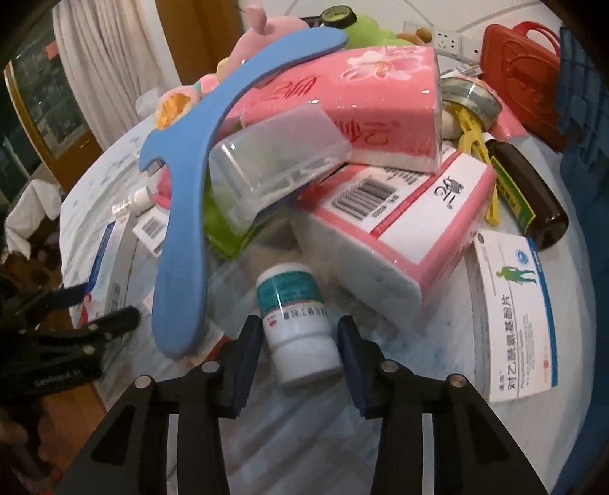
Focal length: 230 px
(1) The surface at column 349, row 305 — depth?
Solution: Estimated at 12.2 cm.
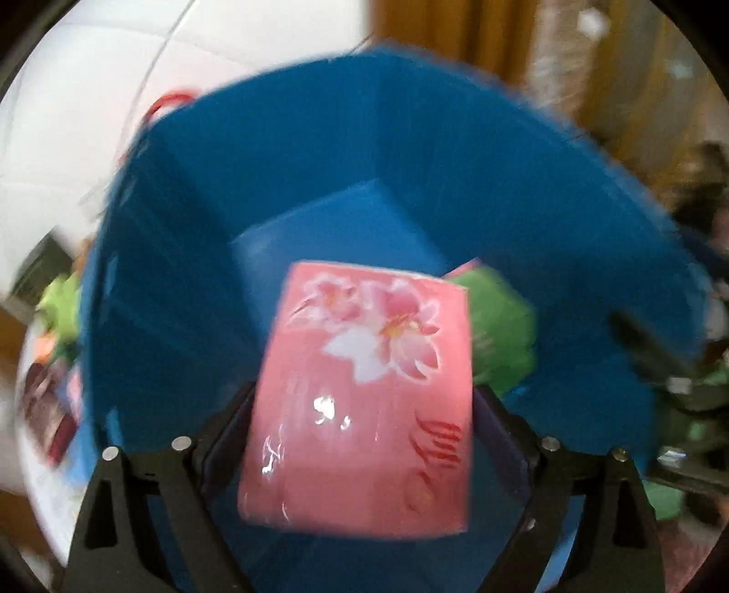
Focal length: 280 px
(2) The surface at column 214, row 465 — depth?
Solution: Estimated at 6.6 cm.
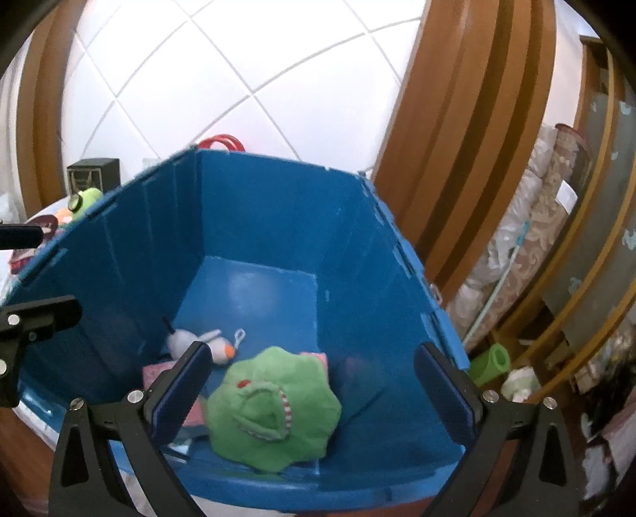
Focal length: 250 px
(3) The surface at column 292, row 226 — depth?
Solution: Estimated at 59.3 cm.
